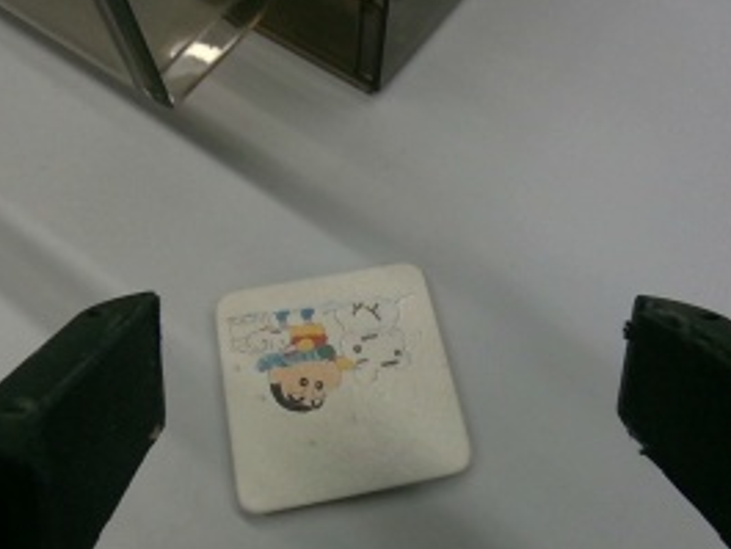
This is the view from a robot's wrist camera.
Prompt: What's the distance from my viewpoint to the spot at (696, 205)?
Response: Roughly 7.4 in.

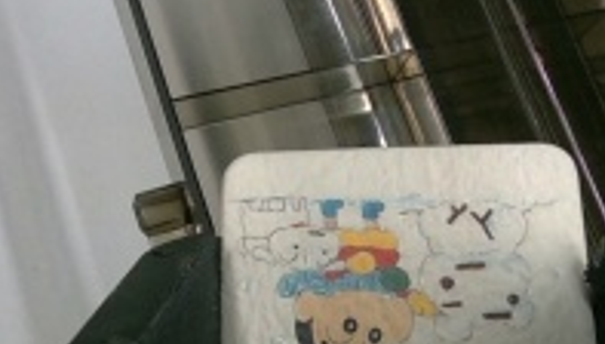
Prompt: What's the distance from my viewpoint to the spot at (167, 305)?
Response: Roughly 2.9 in.

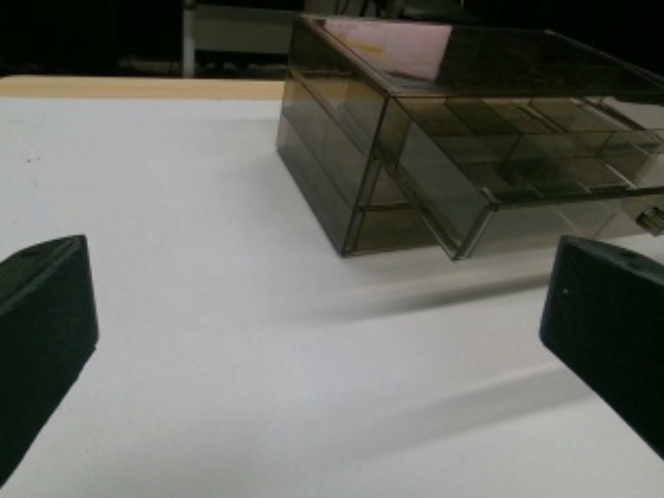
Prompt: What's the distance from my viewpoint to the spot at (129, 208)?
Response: Roughly 11.1 in.

